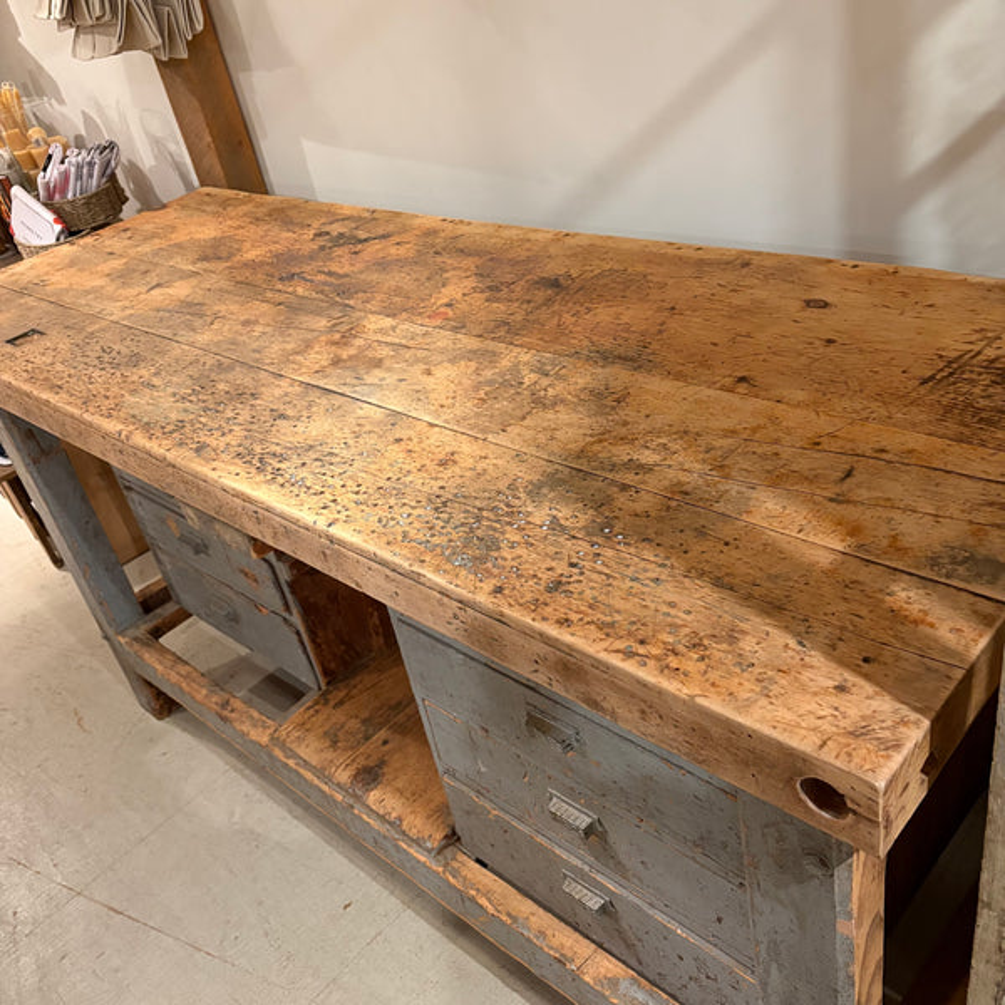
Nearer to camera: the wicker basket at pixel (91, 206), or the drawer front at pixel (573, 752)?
the drawer front

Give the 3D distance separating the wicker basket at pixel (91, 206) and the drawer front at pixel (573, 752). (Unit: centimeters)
Around 176.2 cm.

